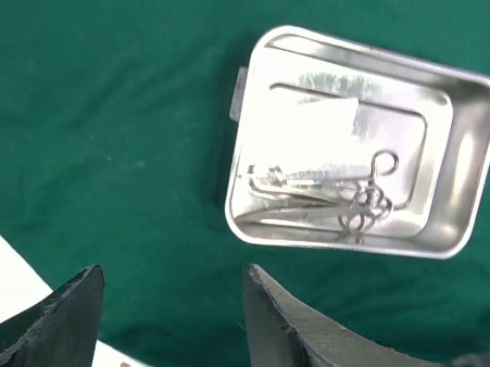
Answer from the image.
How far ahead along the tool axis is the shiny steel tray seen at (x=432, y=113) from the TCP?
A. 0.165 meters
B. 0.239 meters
B
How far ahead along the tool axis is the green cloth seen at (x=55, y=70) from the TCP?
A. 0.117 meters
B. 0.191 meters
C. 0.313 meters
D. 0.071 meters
B
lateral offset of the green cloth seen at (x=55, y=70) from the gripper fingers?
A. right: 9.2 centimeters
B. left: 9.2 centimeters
B
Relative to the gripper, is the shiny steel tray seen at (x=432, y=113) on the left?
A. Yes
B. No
B
